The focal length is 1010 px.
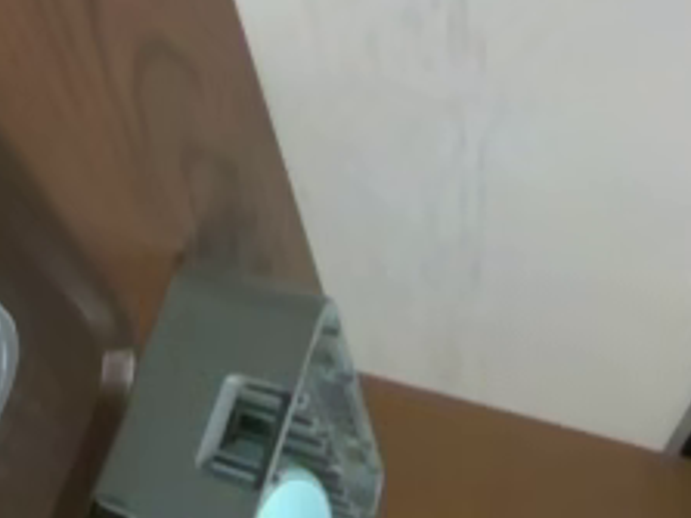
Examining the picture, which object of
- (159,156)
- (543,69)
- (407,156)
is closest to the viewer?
(159,156)

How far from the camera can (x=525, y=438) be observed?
48.91 inches

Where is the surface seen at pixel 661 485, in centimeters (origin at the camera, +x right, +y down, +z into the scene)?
(32.8, 24.5, 121.0)

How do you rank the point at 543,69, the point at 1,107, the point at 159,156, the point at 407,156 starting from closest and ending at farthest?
the point at 1,107, the point at 159,156, the point at 543,69, the point at 407,156

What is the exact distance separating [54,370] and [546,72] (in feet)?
1.139

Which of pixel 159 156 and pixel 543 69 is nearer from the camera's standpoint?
pixel 159 156

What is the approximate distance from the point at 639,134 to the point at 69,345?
38.4 cm

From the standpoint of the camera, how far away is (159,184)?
1.966 feet

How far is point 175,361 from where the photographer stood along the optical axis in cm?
62.5

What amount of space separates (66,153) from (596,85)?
1.095 ft

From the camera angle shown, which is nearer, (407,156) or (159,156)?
(159,156)

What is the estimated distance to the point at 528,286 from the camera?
932 mm

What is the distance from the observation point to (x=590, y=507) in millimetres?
1206

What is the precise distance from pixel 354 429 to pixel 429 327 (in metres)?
0.227

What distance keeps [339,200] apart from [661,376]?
370 mm

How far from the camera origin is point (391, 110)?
0.728 metres

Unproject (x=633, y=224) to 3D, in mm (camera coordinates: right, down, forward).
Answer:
(198, -25, 793)

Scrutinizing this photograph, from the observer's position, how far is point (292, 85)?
2.389 feet

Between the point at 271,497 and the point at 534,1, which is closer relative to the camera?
the point at 534,1

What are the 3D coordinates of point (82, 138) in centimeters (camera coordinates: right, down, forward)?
(-13.2, -6.1, 49.0)

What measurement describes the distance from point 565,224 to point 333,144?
0.603 ft

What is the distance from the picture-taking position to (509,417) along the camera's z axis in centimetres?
125.3

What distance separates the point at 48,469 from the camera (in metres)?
0.527
